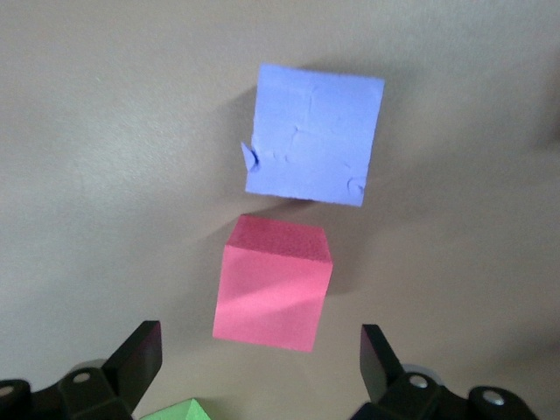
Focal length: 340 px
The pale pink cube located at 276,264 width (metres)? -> 0.058 m wide.
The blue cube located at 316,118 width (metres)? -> 0.057 m wide.
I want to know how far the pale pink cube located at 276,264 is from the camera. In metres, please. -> About 0.183 m.
